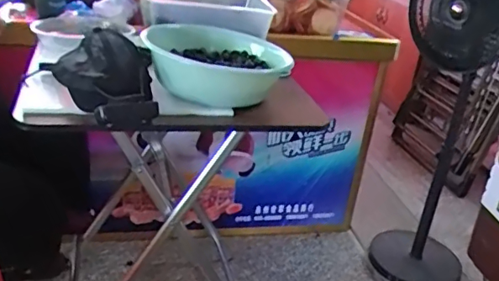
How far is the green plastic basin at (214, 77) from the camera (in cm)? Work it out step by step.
Endpoints: (139, 36), (294, 66)
Real size ≈ 32.9 cm
Size in the image = sqrt((294 - 139)^2 + (66 - 36)^2) = 158 px
Focal length ≈ 530 px
Distance from the camera = focal length * real size / size in the image = 530 * 32.9 / 158 = 110.4 cm
